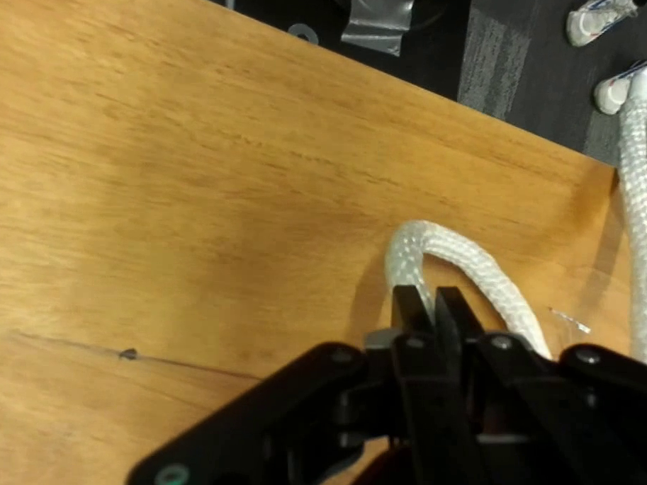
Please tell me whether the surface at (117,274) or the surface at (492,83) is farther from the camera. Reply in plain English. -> Checking the surface at (117,274) against the surface at (492,83), the farther from the camera turns out to be the surface at (492,83).
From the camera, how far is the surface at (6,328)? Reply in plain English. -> The surface at (6,328) lies at roughly 18.9 cm from the camera.
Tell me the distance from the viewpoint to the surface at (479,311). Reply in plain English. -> In camera coordinates, the surface at (479,311) has a depth of 24.1 cm.
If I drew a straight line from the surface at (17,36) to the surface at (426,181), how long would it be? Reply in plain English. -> Taking depth into account, the surface at (17,36) and the surface at (426,181) are 17.0 cm apart.
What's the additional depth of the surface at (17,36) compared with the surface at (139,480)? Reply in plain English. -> The offset in depth of the surface at (17,36) relative to the surface at (139,480) is 10.8 cm.
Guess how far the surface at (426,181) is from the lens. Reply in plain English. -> The image puts the surface at (426,181) at a depth of 23.7 cm.
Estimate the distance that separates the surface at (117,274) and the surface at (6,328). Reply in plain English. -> The surface at (117,274) and the surface at (6,328) are 4.2 cm apart.
